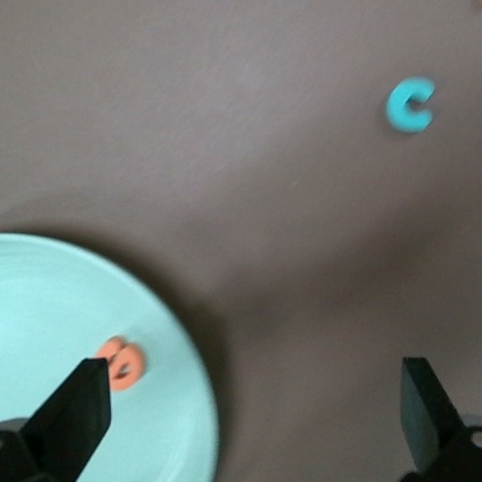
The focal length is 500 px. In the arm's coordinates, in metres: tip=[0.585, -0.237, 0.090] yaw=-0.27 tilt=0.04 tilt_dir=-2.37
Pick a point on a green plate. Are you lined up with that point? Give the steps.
Green plate: at (4, 318)
Going straight down, the gripper lands at: (272, 276)
Offset right in the image ≈ -0.141 m
Offset up in the image ≈ -0.018 m
Image right, in the arm's axes = (cos(yaw), sin(yaw)) = (cos(-0.27), sin(-0.27)) = (0.964, -0.267)
Image up, in the arm's axes = (-sin(yaw), cos(yaw)) = (0.267, 0.964)
Move = offset right * image right + offset up * image up = -0.141 * (0.964, -0.267) + (-0.018) * (0.267, 0.964) = (-0.141, 0.020) m
Target = tip + move = (0.585, -0.237) + (-0.141, 0.020) = (0.444, -0.217) m
Distance to move = sqrt((-0.141)^2 + 0.020^2) = 0.142 m
Lined up (within 0.02 m)? 0.142 >= 0.02, so no
